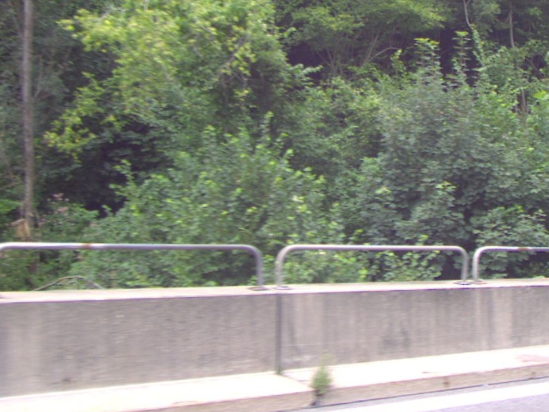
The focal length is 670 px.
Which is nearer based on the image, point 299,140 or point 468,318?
point 468,318

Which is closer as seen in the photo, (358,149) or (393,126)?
(393,126)

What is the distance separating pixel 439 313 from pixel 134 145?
12.4 m

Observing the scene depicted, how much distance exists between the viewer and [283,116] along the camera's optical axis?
14751mm

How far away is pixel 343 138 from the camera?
61.9 ft

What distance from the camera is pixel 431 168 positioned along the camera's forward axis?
1287 cm

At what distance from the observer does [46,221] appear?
14.9 m

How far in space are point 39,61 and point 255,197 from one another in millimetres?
7787

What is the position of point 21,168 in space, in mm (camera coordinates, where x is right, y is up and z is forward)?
(-5803, 837, 15788)

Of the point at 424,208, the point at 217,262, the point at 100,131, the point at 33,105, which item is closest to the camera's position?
the point at 217,262

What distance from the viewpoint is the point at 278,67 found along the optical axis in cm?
1336

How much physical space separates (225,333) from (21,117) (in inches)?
427

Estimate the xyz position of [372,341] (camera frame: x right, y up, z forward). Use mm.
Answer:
(981, -1303, 6545)

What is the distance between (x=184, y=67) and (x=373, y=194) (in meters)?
4.75

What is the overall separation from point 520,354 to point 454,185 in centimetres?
692

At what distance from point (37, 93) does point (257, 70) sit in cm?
513

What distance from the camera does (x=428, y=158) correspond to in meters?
13.1

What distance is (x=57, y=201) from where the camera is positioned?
14.9 m

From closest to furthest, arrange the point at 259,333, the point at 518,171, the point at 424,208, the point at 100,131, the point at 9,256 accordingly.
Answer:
1. the point at 259,333
2. the point at 424,208
3. the point at 518,171
4. the point at 9,256
5. the point at 100,131

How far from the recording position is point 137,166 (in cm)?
1742

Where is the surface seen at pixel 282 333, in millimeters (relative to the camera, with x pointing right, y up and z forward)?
(82, -1134, 6110)

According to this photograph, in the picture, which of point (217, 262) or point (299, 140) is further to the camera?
point (299, 140)

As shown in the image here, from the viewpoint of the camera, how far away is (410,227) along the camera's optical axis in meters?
12.1
